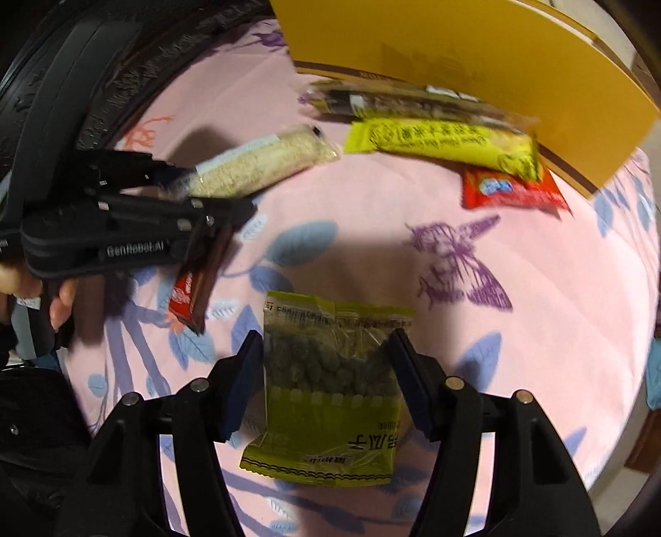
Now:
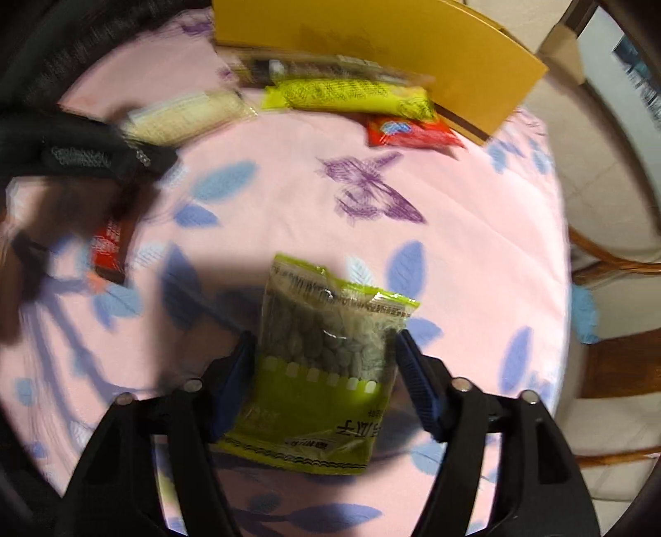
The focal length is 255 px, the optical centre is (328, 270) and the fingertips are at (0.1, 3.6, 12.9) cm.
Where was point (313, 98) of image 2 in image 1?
[401, 142]
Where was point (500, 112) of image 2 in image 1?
[612, 157]
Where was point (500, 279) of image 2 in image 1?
[572, 377]
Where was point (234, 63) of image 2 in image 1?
[309, 93]
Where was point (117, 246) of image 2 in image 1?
[192, 300]
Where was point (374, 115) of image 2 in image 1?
[472, 166]
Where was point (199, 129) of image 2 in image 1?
[274, 178]
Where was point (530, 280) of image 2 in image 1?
[604, 376]
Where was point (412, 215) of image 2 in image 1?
[498, 299]
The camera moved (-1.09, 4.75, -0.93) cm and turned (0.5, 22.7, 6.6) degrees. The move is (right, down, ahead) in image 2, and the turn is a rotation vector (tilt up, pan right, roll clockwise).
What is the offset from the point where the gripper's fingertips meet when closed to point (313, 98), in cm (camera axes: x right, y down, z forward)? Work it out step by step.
Match in image 1: (401, 142)
Lens distortion: too large to triangulate
Depth by eye ≈ 16.2 cm
Right of the camera ≈ -1.1 cm
Down from the camera ≈ -13.1 cm
Offset = (right, down, depth) - fingertips = (-1.1, -13.1, 16.2) - (0.1, 3.6, 12.9) = (-1.2, -16.7, 3.3) cm
Between the fingers? no
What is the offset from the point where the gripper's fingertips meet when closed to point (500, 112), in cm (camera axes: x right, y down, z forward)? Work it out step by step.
Match in image 1: (612, 157)
Lens distortion: too large to triangulate
Depth by eye ≈ 15.8 cm
Right of the camera ≈ 15.8 cm
Down from the camera ≈ -14.5 cm
Offset = (right, down, depth) - fingertips = (15.8, -14.5, 15.8) - (0.1, 3.6, 12.9) = (15.7, -18.1, 2.9) cm
Between the fingers? no
